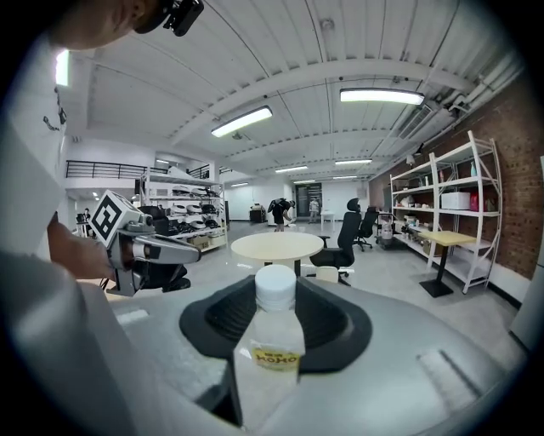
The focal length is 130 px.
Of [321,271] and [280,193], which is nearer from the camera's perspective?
[321,271]

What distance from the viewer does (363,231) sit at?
9.292 ft

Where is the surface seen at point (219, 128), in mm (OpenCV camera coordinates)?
(-949, -1468, 1801)

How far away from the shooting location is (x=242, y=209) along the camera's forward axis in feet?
18.72

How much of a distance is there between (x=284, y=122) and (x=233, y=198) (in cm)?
417.1

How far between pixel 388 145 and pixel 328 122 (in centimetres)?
229.7

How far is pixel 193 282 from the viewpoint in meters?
1.70

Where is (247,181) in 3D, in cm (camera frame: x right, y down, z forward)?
(-125.9, -150.2, 544.5)

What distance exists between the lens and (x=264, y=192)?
5.32m

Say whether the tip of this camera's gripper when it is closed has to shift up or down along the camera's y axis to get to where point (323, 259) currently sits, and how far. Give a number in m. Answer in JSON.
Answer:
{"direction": "down", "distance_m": 0.457}

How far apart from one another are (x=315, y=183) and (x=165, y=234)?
211.10 inches

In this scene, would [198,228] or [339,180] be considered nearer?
[198,228]

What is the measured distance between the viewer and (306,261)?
8.201 ft

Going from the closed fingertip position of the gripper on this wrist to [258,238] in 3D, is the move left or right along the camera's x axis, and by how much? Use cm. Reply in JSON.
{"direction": "left", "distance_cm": 20.0}

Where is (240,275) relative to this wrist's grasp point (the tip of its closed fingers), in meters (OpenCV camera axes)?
(-0.607, 0.947, 1.905)

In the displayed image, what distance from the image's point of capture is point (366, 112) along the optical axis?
1748 millimetres

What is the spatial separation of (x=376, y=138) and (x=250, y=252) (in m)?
3.53

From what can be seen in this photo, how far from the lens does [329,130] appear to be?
257.5cm

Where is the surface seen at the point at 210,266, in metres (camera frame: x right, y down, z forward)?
(-1.308, 0.988, 2.286)

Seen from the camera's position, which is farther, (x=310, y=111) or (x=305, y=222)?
(x=305, y=222)

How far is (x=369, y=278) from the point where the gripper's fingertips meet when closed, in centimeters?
218.8

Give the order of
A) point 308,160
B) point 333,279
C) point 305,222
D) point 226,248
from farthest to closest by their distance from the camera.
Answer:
point 305,222
point 308,160
point 226,248
point 333,279

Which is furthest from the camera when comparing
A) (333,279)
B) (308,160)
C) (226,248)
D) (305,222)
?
(305,222)

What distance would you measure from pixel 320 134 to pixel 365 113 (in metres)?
1.15

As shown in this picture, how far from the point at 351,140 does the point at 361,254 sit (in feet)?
9.60

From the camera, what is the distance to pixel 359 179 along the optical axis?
492.6 centimetres

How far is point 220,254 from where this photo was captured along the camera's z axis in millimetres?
2913
